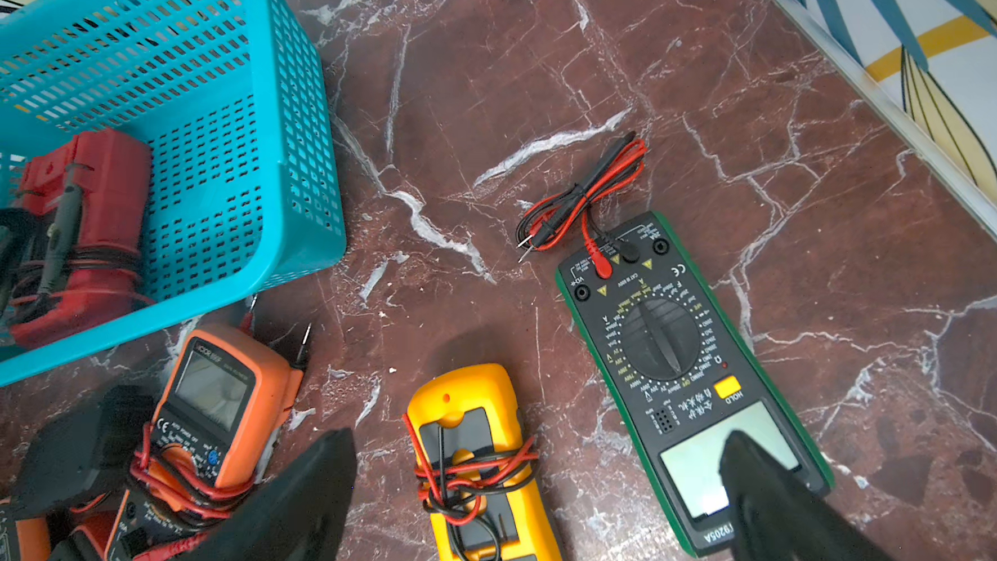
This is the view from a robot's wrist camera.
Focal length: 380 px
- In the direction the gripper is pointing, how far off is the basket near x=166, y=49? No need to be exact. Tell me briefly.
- 12 inches more.
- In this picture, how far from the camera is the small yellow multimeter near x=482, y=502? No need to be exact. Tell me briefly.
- About 9 inches.
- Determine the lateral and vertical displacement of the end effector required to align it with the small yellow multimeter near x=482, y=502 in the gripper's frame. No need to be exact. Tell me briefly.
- It's 1 inch to the left and 5 inches down.
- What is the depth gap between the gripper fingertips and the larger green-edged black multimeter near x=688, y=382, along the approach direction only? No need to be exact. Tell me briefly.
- Around 4 inches forward.
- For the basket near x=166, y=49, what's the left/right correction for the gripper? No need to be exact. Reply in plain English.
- 13 inches to the left to line up with the basket near x=166, y=49.
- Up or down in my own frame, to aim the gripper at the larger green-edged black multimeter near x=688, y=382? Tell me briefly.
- Move the gripper down.
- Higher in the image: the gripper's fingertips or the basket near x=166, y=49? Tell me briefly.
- The basket near x=166, y=49 is higher in the image.
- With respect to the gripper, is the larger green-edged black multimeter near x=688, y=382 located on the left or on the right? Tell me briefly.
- It's right for the larger green-edged black multimeter near x=688, y=382.
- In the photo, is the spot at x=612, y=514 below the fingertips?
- Yes.
